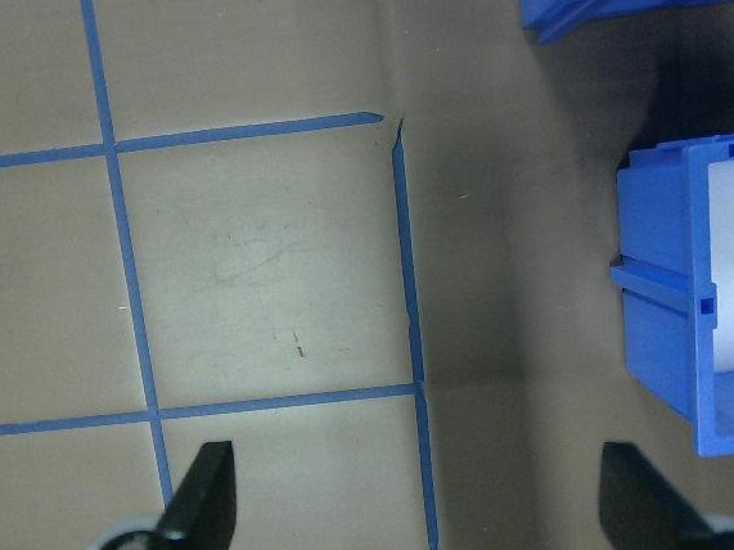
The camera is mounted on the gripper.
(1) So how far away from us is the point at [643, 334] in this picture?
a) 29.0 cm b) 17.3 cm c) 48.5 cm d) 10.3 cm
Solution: c
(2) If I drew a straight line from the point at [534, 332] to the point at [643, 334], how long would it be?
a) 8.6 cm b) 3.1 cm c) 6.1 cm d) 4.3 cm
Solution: a
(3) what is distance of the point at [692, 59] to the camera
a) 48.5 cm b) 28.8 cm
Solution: a
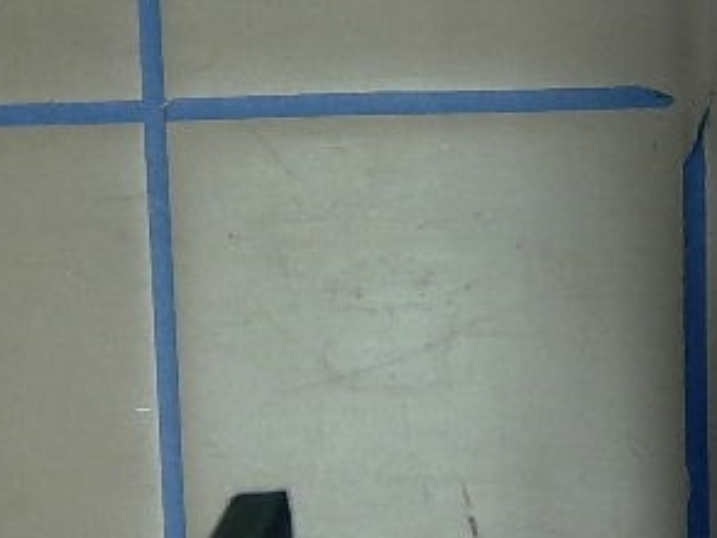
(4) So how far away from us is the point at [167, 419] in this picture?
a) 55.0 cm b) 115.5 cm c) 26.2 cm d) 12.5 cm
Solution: a
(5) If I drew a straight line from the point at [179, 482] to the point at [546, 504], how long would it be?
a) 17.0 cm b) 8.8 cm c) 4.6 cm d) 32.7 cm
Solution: a
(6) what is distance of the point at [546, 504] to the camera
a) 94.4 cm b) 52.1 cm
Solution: b
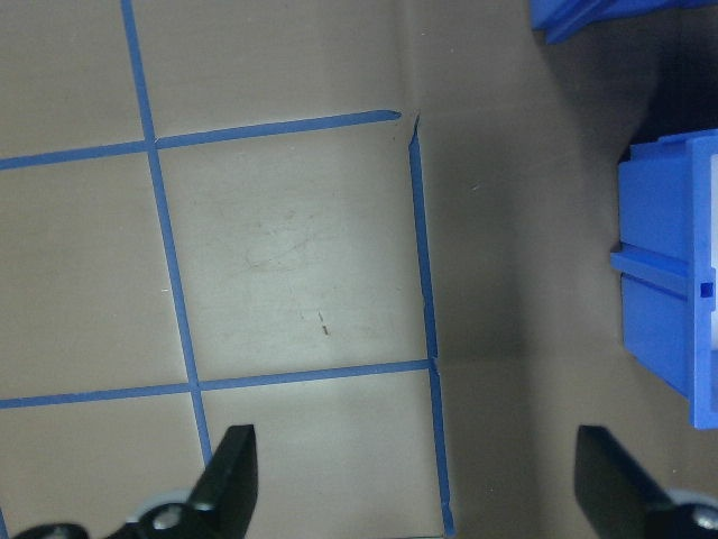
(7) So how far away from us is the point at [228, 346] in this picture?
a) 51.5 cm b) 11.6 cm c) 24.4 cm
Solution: a
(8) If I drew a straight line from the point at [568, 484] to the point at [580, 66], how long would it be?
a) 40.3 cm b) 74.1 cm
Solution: a
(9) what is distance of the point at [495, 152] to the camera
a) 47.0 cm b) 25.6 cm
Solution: a
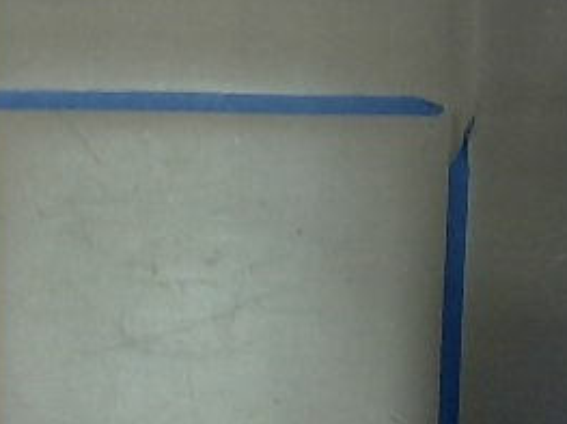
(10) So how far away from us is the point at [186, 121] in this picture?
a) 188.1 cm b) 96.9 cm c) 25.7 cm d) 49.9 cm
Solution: d
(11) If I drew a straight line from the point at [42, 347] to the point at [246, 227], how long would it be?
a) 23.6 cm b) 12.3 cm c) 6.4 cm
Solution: b
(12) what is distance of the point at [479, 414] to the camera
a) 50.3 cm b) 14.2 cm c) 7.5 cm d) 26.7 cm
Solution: a
